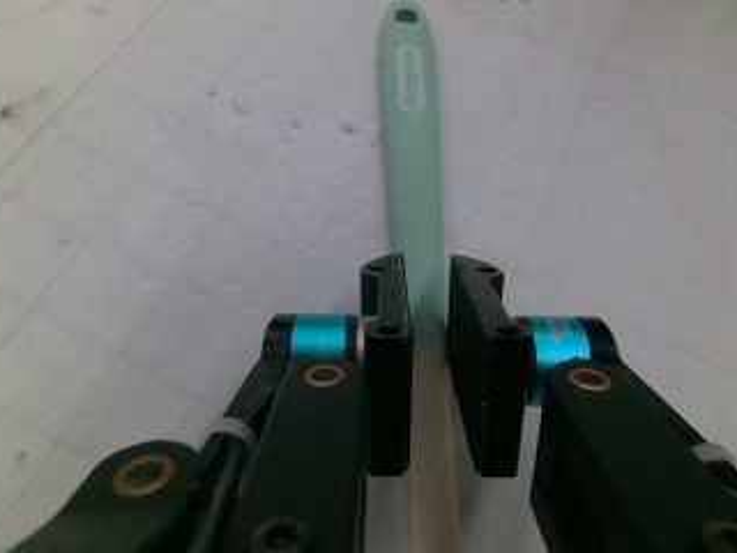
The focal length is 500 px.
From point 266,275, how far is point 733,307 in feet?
0.376

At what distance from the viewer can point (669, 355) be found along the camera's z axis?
0.115 m

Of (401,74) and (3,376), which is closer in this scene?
(3,376)

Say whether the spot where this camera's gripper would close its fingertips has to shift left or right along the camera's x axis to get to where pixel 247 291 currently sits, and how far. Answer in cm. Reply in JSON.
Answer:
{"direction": "left", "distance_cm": 4.0}

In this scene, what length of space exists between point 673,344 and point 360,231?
79mm

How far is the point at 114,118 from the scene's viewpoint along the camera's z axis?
13.4 centimetres

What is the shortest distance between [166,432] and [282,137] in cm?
7.8

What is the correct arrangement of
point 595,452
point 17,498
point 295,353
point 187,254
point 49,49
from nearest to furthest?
point 595,452, point 295,353, point 17,498, point 187,254, point 49,49

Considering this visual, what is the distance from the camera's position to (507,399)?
73mm

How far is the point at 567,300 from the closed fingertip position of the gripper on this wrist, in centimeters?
3.6

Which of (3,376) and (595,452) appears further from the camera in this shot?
(3,376)

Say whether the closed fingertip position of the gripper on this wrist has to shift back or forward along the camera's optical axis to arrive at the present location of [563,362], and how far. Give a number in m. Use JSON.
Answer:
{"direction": "back", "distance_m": 0.043}

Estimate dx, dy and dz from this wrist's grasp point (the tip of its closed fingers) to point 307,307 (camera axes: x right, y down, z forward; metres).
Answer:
(-0.026, 0.000, 0.002)

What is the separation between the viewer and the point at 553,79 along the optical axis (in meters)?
0.148

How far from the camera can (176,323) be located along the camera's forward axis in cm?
11.2

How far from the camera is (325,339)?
0.076 meters

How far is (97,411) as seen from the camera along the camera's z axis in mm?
104

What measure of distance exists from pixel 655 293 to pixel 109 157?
0.464 feet

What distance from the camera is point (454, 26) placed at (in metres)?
0.154

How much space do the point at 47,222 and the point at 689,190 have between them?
166mm

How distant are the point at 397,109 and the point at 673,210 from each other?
0.258 feet

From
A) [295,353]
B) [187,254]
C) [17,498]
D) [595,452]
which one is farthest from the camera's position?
[187,254]

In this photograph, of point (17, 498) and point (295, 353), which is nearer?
point (295, 353)

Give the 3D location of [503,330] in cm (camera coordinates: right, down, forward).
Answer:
(2.0, 0.8, 7.4)

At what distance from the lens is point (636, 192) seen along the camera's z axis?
133 millimetres

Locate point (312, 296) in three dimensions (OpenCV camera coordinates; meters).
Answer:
(-0.013, 0.005, 0.117)

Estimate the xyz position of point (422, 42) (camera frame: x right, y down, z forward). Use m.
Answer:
(0.016, -0.067, 0.143)
